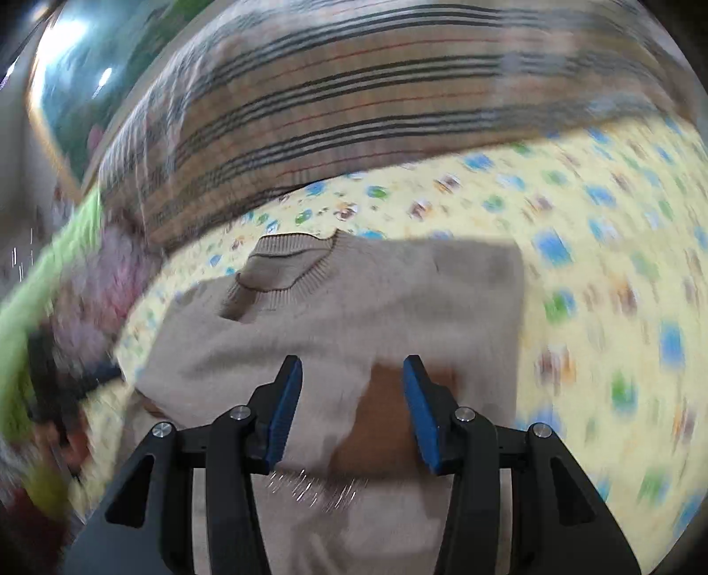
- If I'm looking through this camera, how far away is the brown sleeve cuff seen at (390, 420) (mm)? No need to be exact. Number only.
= 149
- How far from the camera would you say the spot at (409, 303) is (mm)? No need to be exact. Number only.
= 213
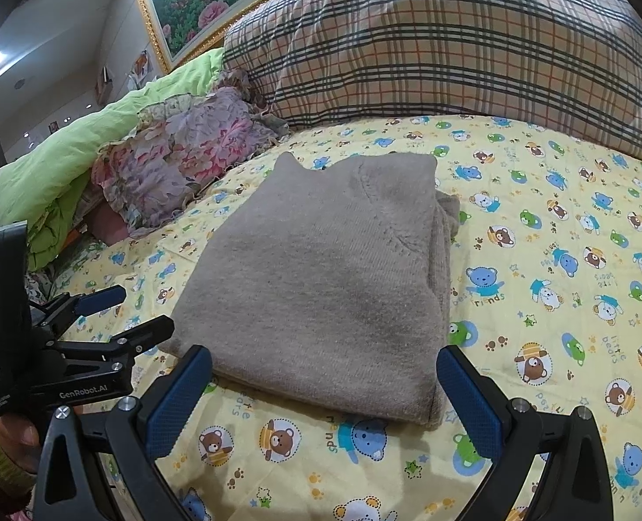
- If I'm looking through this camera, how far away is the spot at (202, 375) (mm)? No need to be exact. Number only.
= 93
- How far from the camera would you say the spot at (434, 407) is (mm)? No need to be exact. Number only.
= 114
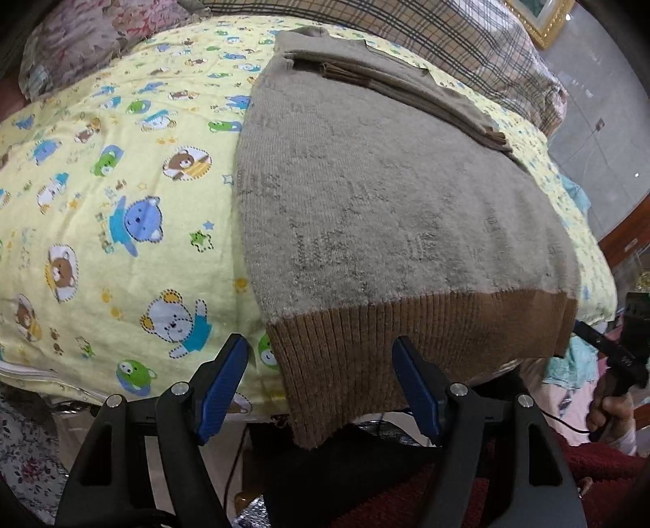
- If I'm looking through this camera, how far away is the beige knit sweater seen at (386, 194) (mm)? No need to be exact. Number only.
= 150
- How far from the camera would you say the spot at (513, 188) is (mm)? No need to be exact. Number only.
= 269
